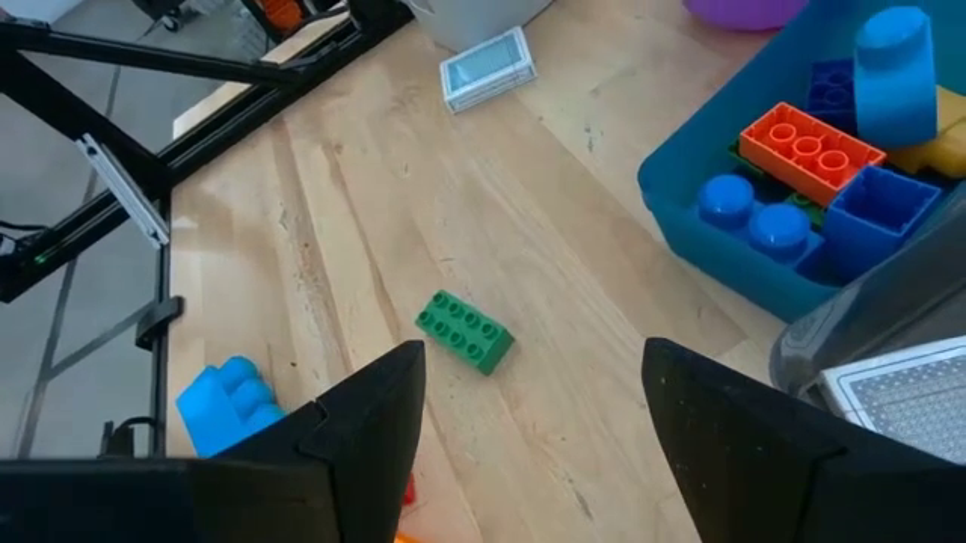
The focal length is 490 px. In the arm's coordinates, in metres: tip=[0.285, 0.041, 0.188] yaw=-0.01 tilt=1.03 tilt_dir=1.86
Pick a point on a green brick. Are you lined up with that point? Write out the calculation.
Green brick: at (464, 332)
Where the gripper would land if lowered vertically: (668, 496)
Error right in the image: about -0.106 m
Error up in the image: about 0.106 m
Image right, in the arm's axes = (cos(yaw), sin(yaw)) = (cos(-0.01), sin(-0.01)) = (1.000, -0.010)
Image up, in the arm's axes = (-sin(yaw), cos(yaw)) = (0.010, 1.000)
Move = error right * image right + error up * image up = -0.106 * (1.000, -0.010) + 0.106 * (0.010, 1.000) = (-0.105, 0.107) m
Goal = tip + move = (0.285, 0.041) + (-0.105, 0.107) = (0.180, 0.148) m
Distance to move = sqrt((-0.105)^2 + 0.107^2) = 0.150 m
Lined up (within 0.02 m)? 0.150 >= 0.02, so no
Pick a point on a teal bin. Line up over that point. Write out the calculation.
Teal bin: at (684, 178)
Where the gripper would land if lowered vertically: (668, 496)
Error right in the image: about 0.050 m
Error up in the image: about 0.171 m
Image right, in the arm's axes = (cos(yaw), sin(yaw)) = (cos(-0.01), sin(-0.01)) = (1.000, -0.010)
Image up, in the arm's axes = (-sin(yaw), cos(yaw)) = (0.010, 1.000)
Move = error right * image right + error up * image up = 0.050 * (1.000, -0.010) + 0.171 * (0.010, 1.000) = (0.052, 0.171) m
Goal = tip + move = (0.285, 0.041) + (0.052, 0.171) = (0.337, 0.212) m
Distance to move = sqrt(0.052^2 + 0.171^2) = 0.179 m
Lined up already (within 0.02 m)? 0.179 >= 0.02, so no
